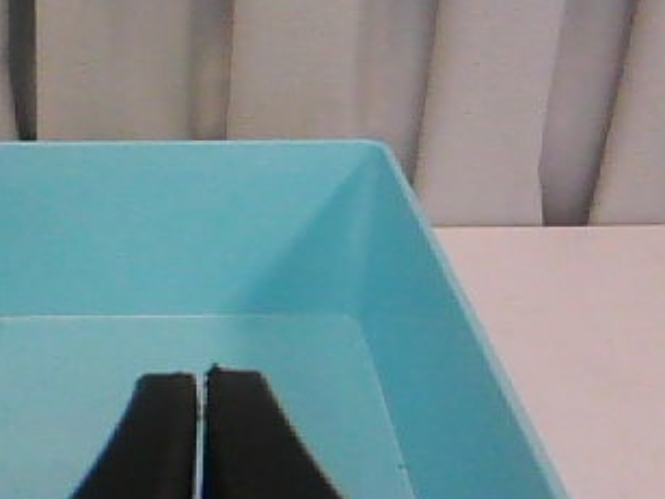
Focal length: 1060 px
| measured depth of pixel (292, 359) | 22 inches |
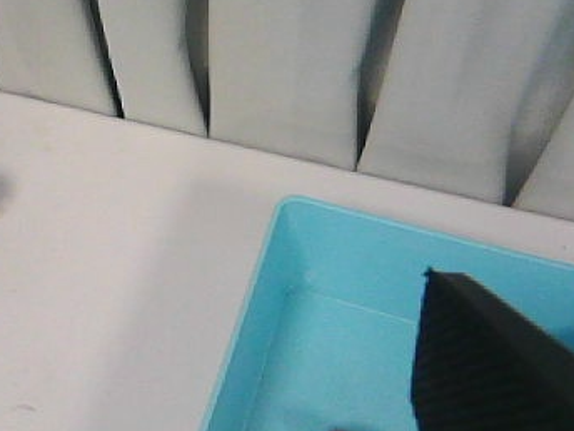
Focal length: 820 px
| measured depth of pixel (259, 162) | 27 inches |
